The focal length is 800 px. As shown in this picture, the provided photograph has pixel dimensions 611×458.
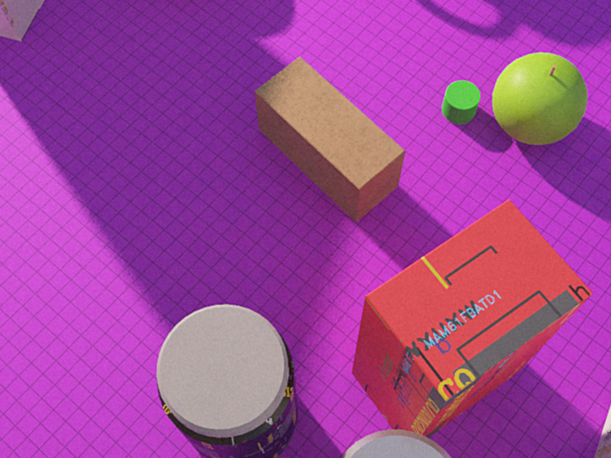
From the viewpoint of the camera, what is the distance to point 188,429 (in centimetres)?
43.3

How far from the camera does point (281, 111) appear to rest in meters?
0.583

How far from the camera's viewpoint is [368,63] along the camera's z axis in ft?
2.193

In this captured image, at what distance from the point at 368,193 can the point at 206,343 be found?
0.195m

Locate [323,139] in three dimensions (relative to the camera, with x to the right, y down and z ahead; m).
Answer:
(0.013, -0.064, 0.574)

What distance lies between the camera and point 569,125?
59.4 centimetres

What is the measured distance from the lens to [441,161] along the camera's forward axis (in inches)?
24.79

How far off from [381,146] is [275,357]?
0.202 metres

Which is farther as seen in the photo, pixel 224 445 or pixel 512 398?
pixel 512 398

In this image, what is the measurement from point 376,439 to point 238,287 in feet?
0.625

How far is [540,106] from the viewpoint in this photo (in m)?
0.582

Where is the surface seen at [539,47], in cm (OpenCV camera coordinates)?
(19.7, -15.2, 67.3)

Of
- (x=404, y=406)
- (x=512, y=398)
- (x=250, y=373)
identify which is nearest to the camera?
(x=250, y=373)

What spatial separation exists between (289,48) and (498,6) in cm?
18.5

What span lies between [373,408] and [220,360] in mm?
161

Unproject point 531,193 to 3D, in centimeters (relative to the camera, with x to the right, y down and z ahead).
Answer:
(17.4, -2.8, 61.7)

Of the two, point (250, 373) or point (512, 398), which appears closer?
point (250, 373)

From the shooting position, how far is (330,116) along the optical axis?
581 mm

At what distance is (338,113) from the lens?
58.2 cm

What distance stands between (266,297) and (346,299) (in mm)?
58

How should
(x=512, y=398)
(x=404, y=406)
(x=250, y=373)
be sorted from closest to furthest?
1. (x=250, y=373)
2. (x=404, y=406)
3. (x=512, y=398)

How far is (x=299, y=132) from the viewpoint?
57.7cm
